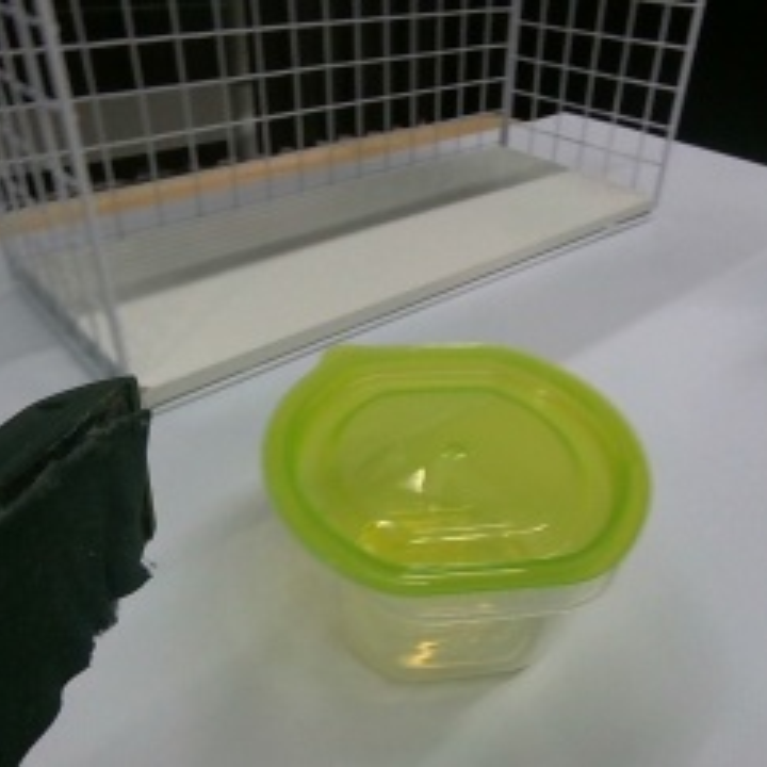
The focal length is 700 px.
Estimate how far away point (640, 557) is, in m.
0.243
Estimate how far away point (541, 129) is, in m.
0.693
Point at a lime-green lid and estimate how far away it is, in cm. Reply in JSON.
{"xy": [455, 480], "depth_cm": 19.8}
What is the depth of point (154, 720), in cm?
18.8
